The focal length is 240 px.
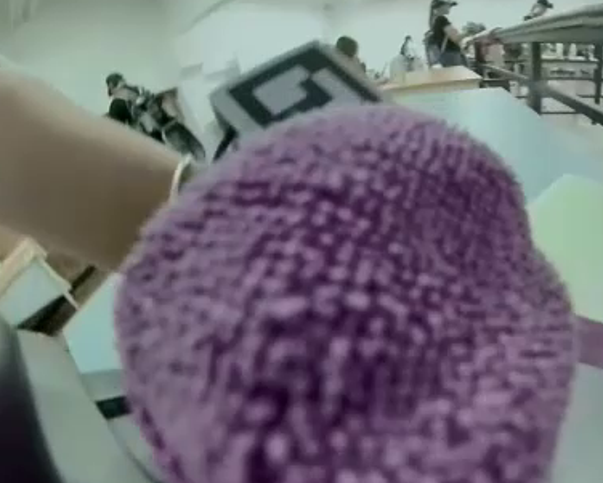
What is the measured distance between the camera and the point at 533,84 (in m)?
0.474

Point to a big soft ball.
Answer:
(350, 344)

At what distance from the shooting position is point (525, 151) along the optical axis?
0.915 ft

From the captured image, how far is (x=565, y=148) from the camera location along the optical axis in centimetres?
23.6

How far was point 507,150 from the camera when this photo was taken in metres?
0.306

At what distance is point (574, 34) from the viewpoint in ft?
0.610

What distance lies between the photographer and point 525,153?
0.278 meters

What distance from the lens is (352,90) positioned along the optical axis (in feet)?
0.326
